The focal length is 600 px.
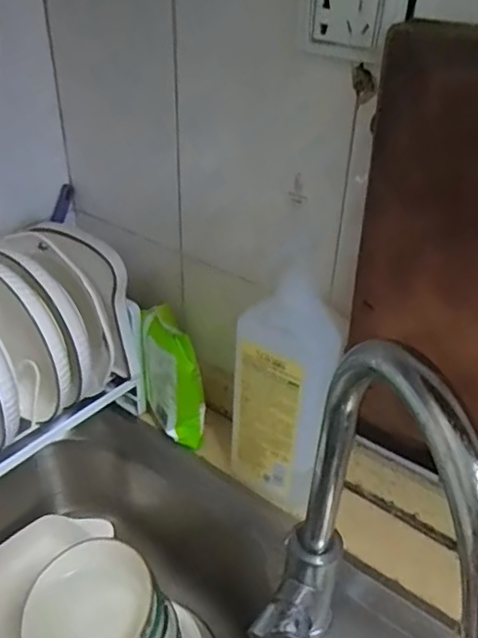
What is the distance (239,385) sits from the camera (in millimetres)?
586

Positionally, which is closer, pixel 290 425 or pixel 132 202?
pixel 290 425

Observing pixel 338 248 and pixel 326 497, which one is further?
pixel 338 248

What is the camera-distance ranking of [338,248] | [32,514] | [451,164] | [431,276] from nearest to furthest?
[451,164] → [431,276] → [338,248] → [32,514]

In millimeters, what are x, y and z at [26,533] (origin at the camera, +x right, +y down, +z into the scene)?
(-265, 269, 744)

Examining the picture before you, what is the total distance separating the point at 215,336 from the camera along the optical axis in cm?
71.1

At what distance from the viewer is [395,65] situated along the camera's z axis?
386 millimetres

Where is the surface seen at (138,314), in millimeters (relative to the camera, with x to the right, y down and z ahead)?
(-112, -4, 669)

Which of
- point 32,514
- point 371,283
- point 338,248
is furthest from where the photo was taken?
point 32,514

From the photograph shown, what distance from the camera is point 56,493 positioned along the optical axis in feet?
2.52

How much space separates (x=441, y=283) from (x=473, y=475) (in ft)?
0.68

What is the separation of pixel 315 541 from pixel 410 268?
0.749 ft

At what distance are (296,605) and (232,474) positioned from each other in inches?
8.18

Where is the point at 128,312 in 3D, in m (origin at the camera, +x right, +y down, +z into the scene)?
(-0.120, -0.006, 0.654)

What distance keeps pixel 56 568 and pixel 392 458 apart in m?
0.35

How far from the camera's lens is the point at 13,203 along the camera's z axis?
2.309 ft

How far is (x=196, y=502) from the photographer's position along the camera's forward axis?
0.78 metres

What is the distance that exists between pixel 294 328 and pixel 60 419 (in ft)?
0.94

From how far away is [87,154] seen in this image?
0.77m

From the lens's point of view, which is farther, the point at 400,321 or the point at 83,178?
the point at 83,178

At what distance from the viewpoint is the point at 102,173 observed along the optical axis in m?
0.79

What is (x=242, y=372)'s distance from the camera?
1.891 ft

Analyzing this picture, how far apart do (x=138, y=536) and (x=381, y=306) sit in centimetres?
49.8
